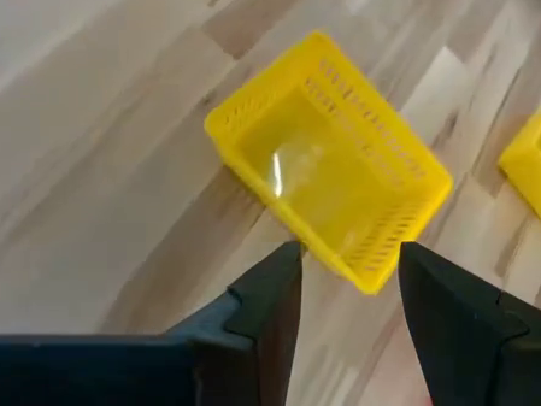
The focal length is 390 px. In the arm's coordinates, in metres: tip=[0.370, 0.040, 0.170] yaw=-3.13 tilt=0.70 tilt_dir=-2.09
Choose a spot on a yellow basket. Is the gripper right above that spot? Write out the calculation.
Yellow basket: pixel (325, 159)
Going straight down, the gripper lands at: (235, 278)
Gap right in the picture ≈ 0.069 m
Gap up in the picture ≈ 0.096 m
Picture right, in the arm's axes = (cos(yaw), sin(yaw)) = (cos(-3.13), sin(-3.13)) = (-1.000, -0.012)
Picture up, in the arm's axes = (-sin(yaw), cos(yaw)) = (0.012, -1.000)
Move = gap right × picture right + gap up × picture up = 0.069 × (-1.000, -0.012) + 0.096 × (0.012, -1.000) = (-0.068, -0.097) m
Goal = tip + move = (0.370, 0.040) + (-0.068, -0.097) = (0.302, -0.057) m
Distance to move = √((-0.068)² + (-0.097)²) = 0.118 m
Lined up (within 0.02 m)? 0.118 ≥ 0.02, so no
